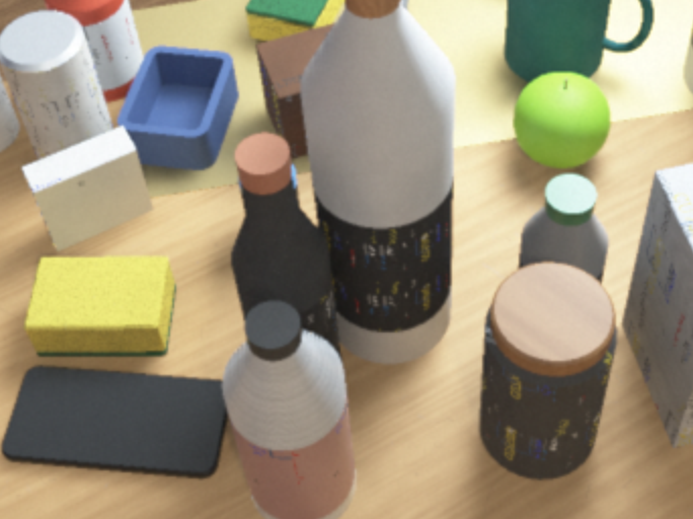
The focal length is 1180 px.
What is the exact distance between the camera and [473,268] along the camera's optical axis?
2.851ft

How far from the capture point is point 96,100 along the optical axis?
0.910 metres

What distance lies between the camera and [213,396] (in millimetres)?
809

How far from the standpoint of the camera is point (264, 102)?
38.62 inches

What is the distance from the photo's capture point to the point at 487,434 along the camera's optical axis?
0.760 meters

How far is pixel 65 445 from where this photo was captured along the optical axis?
2.602 feet

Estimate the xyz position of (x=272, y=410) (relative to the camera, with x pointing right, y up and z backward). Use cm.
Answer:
(-4.0, -8.2, -64.5)

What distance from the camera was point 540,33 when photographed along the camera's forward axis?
36.53 inches

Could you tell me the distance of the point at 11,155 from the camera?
0.964 m

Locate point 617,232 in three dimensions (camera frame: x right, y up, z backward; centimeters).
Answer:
(20.1, 2.1, -88.1)

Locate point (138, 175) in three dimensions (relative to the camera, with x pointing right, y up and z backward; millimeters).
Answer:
(-157, 63, -881)

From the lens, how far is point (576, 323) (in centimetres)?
66.8
